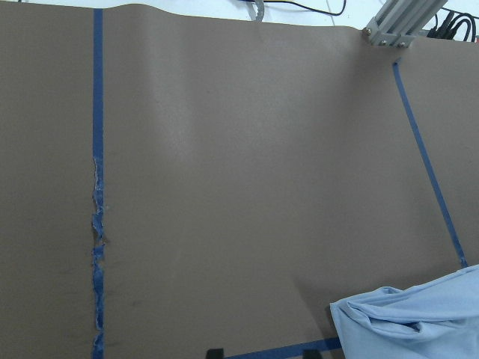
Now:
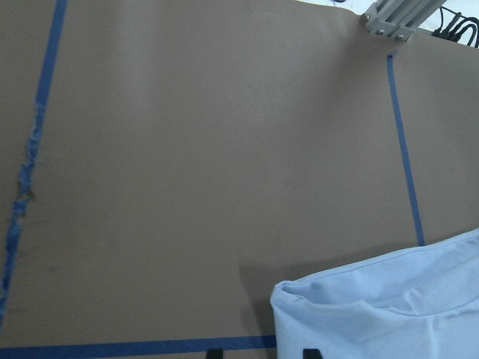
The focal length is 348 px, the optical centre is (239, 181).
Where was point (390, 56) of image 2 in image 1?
[395, 64]
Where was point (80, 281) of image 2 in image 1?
[160, 311]
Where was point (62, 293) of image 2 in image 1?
[147, 324]
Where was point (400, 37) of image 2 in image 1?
[402, 44]
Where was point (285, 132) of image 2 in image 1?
[313, 149]
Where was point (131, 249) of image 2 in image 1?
[198, 276]
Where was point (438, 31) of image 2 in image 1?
[434, 29]
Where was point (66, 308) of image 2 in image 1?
[153, 337]
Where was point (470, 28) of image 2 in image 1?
[464, 23]
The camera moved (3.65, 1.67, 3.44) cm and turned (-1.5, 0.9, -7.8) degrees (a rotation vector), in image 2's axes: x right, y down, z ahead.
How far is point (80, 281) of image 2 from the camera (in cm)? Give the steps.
In image 1: (160, 311)
Lens distortion: small
Corrected for the turn = (160, 311) rotated by (1.5, -0.9, 7.8) degrees = (139, 289)
Parallax in x = 139 - 80 = 59 px
Pixels from centre = 139 - 239 = -100 px
Depth = (focal length * move right - pixels from centre * move ahead) / parallax = (348 * 3.65 - (-100) * 3.44) / 59 = (1270.2 - (-344)) / 59 = 1614.2 / 59 = 27.4 cm
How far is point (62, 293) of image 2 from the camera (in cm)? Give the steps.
In image 1: (147, 324)
Lens distortion: small
Corrected for the turn = (147, 324) rotated by (1.5, -0.9, 7.8) degrees = (124, 300)
Parallax in x = 124 - 62 = 62 px
Pixels from centre = 124 - 239 = -115 px
Depth = (focal length * move right - pixels from centre * move ahead) / parallax = (348 * 3.65 - (-115) * 3.44) / 62 = (1270.2 - (-395.6)) / 62 = 1665.8 / 62 = 26.9 cm
